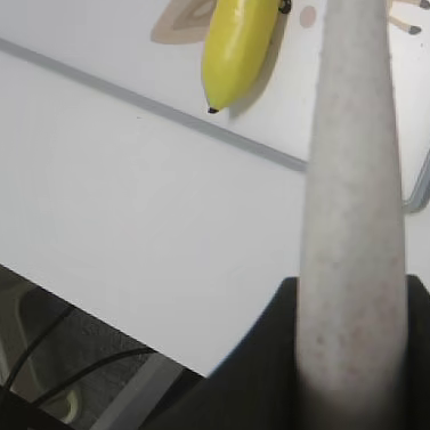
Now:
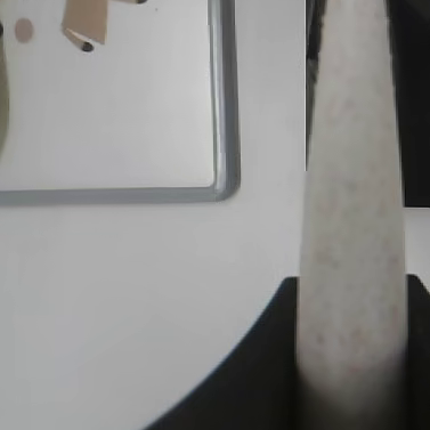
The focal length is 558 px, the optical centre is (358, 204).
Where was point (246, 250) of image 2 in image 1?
[410, 260]
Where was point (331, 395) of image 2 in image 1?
moved
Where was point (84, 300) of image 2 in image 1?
[267, 243]
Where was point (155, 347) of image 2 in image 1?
hidden
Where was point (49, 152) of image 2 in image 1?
[289, 120]
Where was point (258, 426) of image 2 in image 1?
on the gripper
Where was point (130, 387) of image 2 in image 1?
hidden
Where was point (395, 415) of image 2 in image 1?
on the gripper
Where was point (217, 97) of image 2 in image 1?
out of view
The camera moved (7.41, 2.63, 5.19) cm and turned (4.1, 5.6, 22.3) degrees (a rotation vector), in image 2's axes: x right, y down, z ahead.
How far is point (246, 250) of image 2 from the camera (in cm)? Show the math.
Match in image 1: (410, 260)
Lens distortion: small
Without the rotation = (410, 260) rotated by (-4.1, -5.6, -22.3) degrees = (382, 286)
Shift in x = 382 − 246 = 136 px
Pixels from centre = 382 − 358 = 24 px
Depth = (focal length × move right − pixels from centre × move ahead) / shift = (558 × 7.41 − 24 × 5.19) / 136 = (4134.78 − 124.56) / 136 = 4010.22 / 136 = 29.5 cm
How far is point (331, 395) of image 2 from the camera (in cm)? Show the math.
Match in image 1: it moved, so can't triangulate
Depth ≈ 8.2 cm
